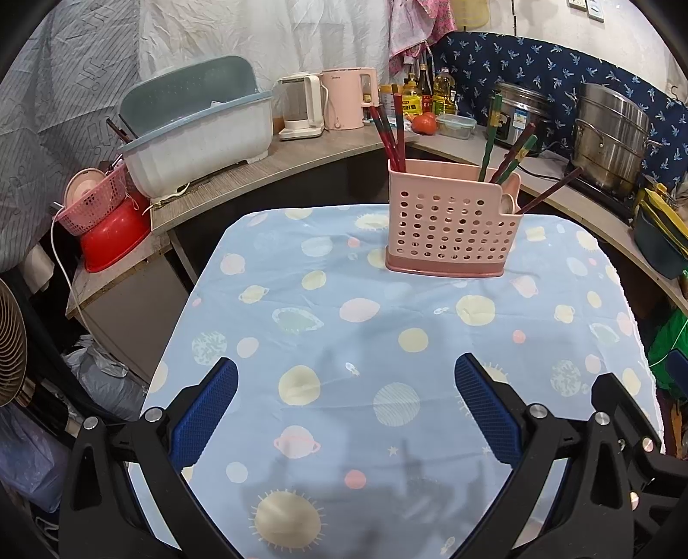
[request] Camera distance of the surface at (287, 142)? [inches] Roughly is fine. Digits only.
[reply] 29
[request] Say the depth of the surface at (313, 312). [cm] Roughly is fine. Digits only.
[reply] 33
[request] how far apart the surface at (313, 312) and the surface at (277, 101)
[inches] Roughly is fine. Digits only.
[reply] 33
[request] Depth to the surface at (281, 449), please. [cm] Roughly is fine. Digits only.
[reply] 22
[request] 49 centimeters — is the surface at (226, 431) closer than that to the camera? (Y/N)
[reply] Y.
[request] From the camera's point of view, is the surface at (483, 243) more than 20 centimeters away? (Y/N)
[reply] Y.
